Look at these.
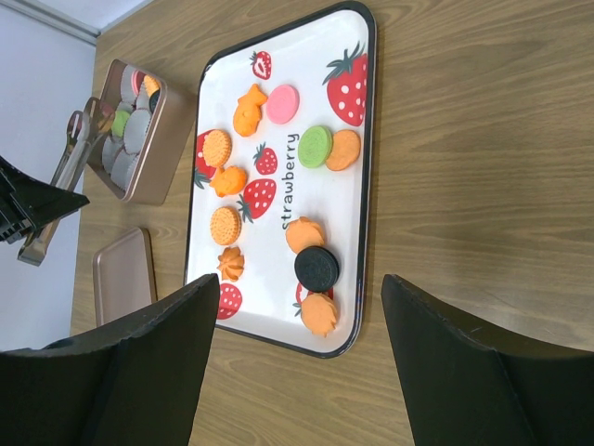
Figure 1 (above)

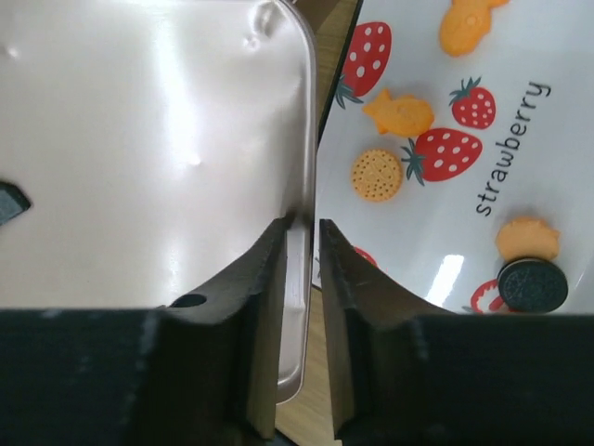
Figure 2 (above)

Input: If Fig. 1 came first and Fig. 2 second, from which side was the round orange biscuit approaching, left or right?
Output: left
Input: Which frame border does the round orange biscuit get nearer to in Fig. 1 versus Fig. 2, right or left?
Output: left
